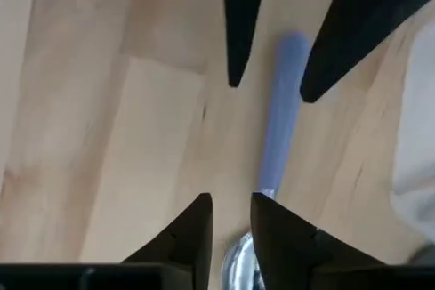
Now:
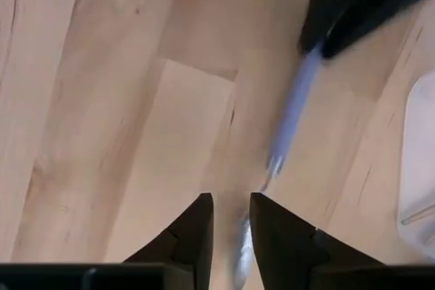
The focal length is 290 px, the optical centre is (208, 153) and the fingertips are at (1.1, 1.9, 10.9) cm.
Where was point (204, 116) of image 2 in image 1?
[174, 112]
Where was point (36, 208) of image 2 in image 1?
[10, 210]
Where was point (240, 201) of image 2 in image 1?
[221, 197]
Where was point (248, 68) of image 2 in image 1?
[218, 62]
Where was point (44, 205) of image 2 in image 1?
[18, 207]
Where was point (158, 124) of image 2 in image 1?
[127, 123]
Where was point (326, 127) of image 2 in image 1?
[311, 119]
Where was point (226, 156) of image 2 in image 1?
[201, 153]
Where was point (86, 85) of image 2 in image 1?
[51, 86]
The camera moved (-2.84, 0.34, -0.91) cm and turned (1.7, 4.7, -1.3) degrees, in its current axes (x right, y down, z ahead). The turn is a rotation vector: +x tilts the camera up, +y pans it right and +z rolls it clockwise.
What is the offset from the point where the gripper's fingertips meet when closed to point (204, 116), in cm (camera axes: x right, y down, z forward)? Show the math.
Match in image 1: (174, 112)
Lens distortion: small
Corrected for the turn = (174, 112) rotated by (-1.7, -4.7, 1.3) degrees = (151, 119)
Disparity in x = 151 - 204 = -53 px
Pixels from centre = 151 - 208 = -57 px
Depth = (focal length * move right - pixels from centre * move ahead) / disparity = (290 * (-2.84) - (-57) * (-0.91)) / (-53) = (-823.6 - 51.87) / (-53) = -875.47 / (-53) = 16.5 cm
Right of the camera = (x - centre x) * depth / focal length = (204 - 208) * 16.5 / 290 = -0.2 cm
Down from the camera = (y - centre y) * depth / focal length = (116 - 153) * 16.5 / 290 = -2.1 cm
From the fingertips = (right, down, depth) - fingertips = (-0.2, -2.1, 16.5) - (1.1, 1.9, 10.9) = (-1.3, -4.0, 5.6) cm
Between the fingers? no
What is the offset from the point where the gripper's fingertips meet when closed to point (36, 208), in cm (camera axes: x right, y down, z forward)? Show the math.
Match in image 1: (10, 210)
Lens distortion: small
Corrected for the turn = (10, 210) rotated by (-1.7, -4.7, 1.3) degrees = (-30, 218)
Disparity in x = -30 - 36 = -66 px
Pixels from centre = -30 - 208 = -238 px
Depth = (focal length * move right - pixels from centre * move ahead) / disparity = (290 * (-2.84) - (-238) * (-0.91)) / (-66) = (-823.6 - 216.58) / (-66) = -1040.18 / (-66) = 15.8 cm
Right of the camera = (x - centre x) * depth / focal length = (36 - 208) * 15.8 / 290 = -9.4 cm
Down from the camera = (y - centre y) * depth / focal length = (208 - 153) * 15.8 / 290 = 3.0 cm
From the fingertips = (right, down, depth) - fingertips = (-9.4, 3.0, 15.8) - (1.1, 1.9, 10.9) = (-10.5, 1.1, 4.9) cm
Between the fingers? no
